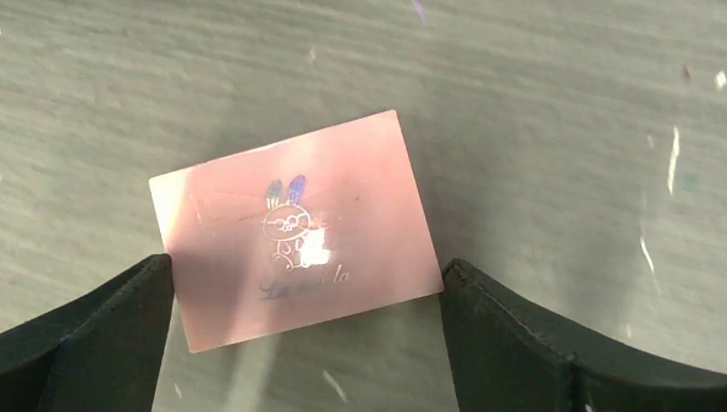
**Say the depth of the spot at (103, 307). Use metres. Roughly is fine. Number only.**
0.10

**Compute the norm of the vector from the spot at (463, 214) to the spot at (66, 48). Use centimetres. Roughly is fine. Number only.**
14

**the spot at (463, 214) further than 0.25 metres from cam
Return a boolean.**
false

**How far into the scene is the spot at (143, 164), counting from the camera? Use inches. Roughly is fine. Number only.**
6

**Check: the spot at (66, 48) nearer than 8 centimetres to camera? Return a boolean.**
false

